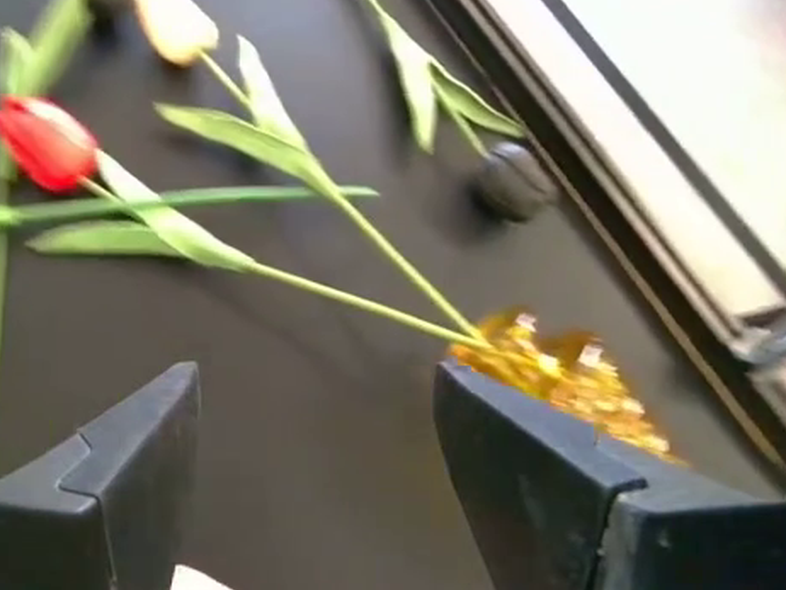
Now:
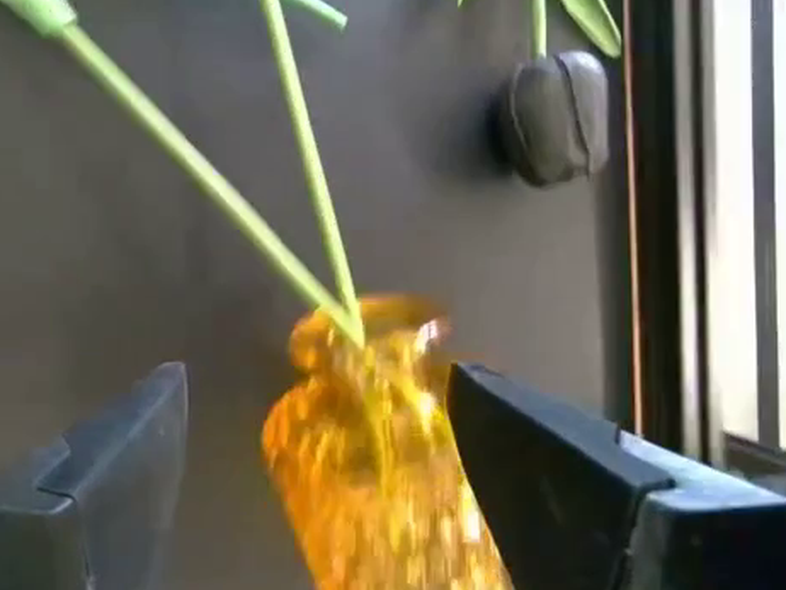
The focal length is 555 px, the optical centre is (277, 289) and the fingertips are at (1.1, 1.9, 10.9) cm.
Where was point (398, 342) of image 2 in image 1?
[513, 336]
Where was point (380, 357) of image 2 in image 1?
[509, 351]
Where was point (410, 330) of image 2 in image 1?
[514, 326]
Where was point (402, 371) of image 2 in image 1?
[527, 352]
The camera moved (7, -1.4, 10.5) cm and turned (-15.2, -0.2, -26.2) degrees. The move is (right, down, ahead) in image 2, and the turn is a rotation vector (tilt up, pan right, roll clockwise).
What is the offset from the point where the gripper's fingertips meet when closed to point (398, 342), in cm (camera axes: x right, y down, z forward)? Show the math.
Same point in image 1: (513, 336)
Lens distortion: small
Corrected for the turn = (513, 336) rotated by (15.2, 0.2, 26.2) degrees = (501, 293)
Disparity in x = 501 - 398 = 103 px
Pixels from centre = 501 - 277 = 224 px
Depth = (focal length * move right - pixels from centre * move ahead) / disparity = (555 * 7 - 224 * 10.5) / 103 = (3885 - 2352) / 103 = 1533 / 103 = 14.9 cm
Right of the camera = (x - centre x) * depth / focal length = (398 - 277) * 14.9 / 555 = 3.2 cm
Down from the camera = (y - centre y) * depth / focal length = (342 - 289) * 14.9 / 555 = 1.4 cm
Offset = (right, down, depth) - fingertips = (3.2, 1.4, 14.9) - (1.1, 1.9, 10.9) = (2.1, -0.5, 4.0) cm
If I closed now, would that point be between the fingertips? no
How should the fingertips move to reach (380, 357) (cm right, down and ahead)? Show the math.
Same point in image 1: (509, 351)
Lens distortion: small
Corrected for the turn = (509, 351) rotated by (15.2, 0.2, 26.2) degrees = (489, 304)
Disparity in x = 489 - 380 = 109 px
Pixels from centre = 489 - 277 = 212 px
Depth = (focal length * move right - pixels from centre * move ahead) / disparity = (555 * 7 - 212 * 10.5) / 109 = (3885 - 2226) / 109 = 1659 / 109 = 15.2 cm
Right of the camera = (x - centre x) * depth / focal length = (380 - 277) * 15.2 / 555 = 2.8 cm
Down from the camera = (y - centre y) * depth / focal length = (357 - 289) * 15.2 / 555 = 1.9 cm
Offset = (right, down, depth) - fingertips = (2.8, 1.9, 15.2) - (1.1, 1.9, 10.9) = (1.7, 0.0, 4.3) cm
If I closed now, would that point be between the fingertips? no
